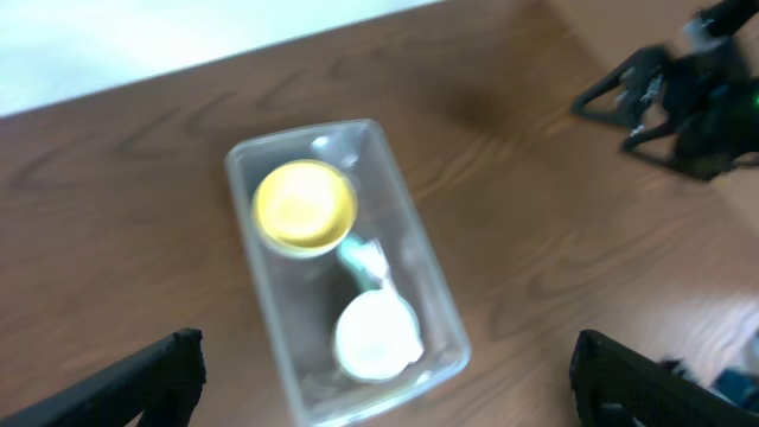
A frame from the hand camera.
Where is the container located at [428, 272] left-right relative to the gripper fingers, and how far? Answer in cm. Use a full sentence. Laterally, the container located at [428, 272] lies away from the gripper tips by 5.5 cm right.
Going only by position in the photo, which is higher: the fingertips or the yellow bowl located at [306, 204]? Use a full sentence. In the photo, the yellow bowl located at [306, 204] appears higher than the fingertips.
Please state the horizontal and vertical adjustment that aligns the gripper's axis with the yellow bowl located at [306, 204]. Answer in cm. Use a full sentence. The sideways and vertical offset from the gripper's axis to the yellow bowl located at [306, 204] is 9.6 cm left and 13.0 cm down.
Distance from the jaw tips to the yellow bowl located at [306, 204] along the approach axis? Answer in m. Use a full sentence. The yellow bowl located at [306, 204] lies ahead of the gripper tips, along the gripper axis, by 0.368 m.
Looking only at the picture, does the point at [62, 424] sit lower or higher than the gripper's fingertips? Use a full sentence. The point at [62, 424] is lower in the picture.
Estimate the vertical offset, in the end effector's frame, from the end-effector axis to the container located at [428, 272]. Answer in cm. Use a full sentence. The up/down offset of the container located at [428, 272] from the tool axis, in gripper coordinates, is 19.7 cm down.
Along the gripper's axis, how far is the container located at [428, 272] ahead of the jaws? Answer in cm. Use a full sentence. The fingertips would draw even with the container located at [428, 272] after a forward move of 31.8 cm.
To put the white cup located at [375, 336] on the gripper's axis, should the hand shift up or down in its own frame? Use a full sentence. For pointing at the white cup located at [375, 336], the required vertical shift in the end effector's frame is down.
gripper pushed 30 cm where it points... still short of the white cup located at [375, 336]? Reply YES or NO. NO
